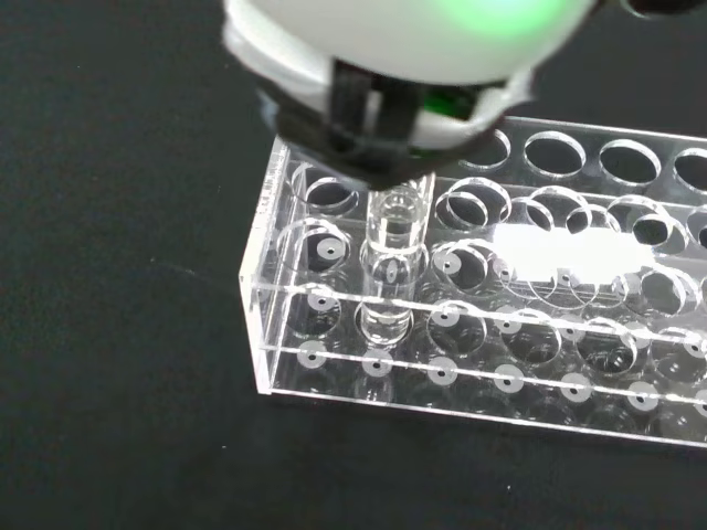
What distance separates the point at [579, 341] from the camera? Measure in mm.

I'd say 223 millimetres.

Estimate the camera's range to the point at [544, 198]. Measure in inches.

About 8.4 inches from the camera.

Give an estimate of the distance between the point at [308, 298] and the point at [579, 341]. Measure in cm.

approx 9.2 centimetres

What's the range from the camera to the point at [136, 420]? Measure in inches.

The camera is 9.2 inches from the point at [136, 420].

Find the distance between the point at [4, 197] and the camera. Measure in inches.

11.3 inches from the camera.

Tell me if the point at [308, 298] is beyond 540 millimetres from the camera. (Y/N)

N

